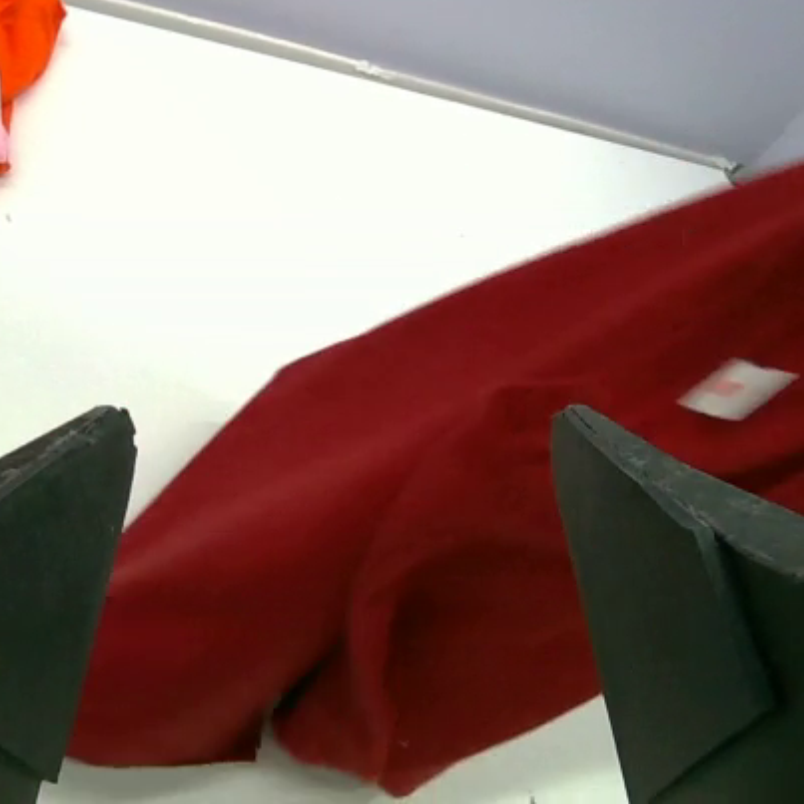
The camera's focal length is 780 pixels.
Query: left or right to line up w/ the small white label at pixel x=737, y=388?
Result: right
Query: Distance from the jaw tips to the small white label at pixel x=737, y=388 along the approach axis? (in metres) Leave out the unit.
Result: 0.069
